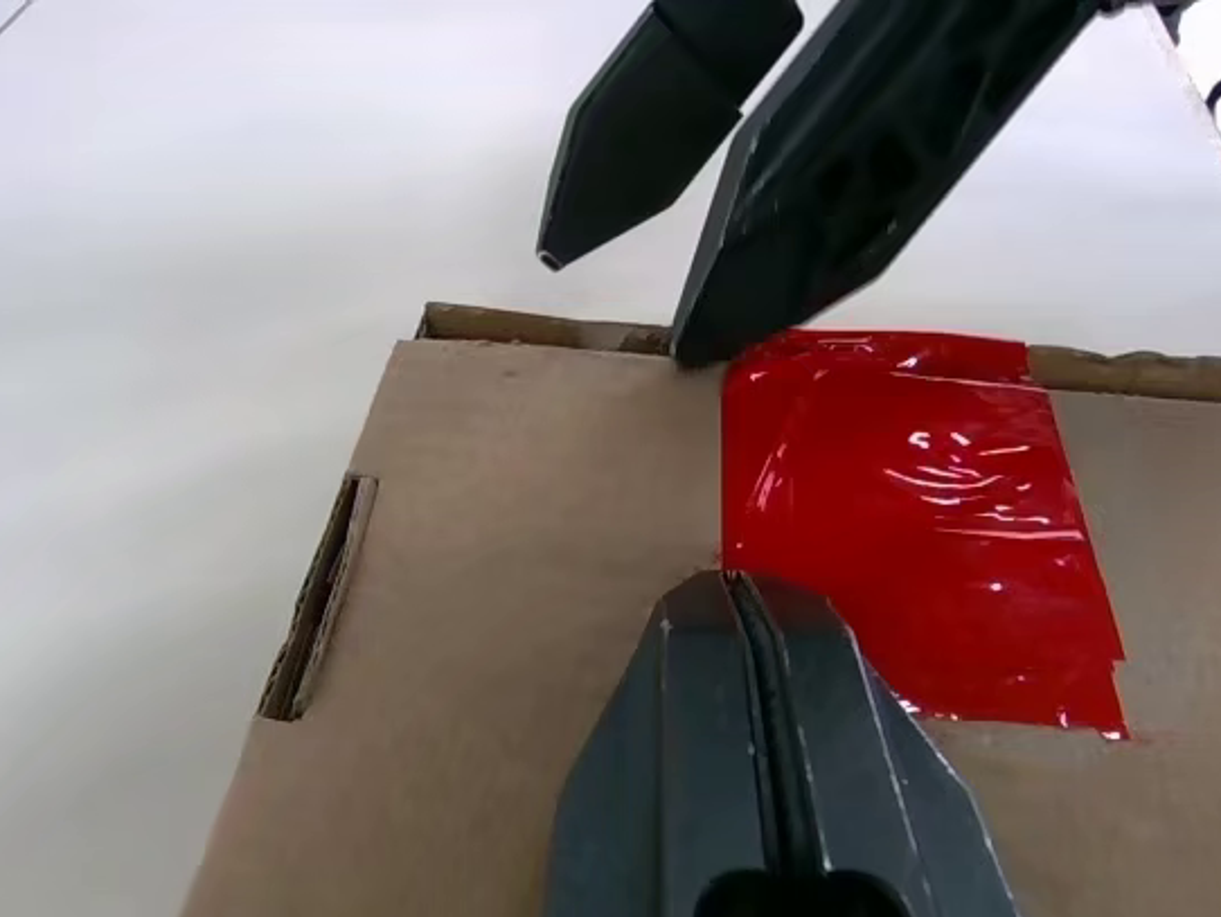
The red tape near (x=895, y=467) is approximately forty-six millimetres in width.
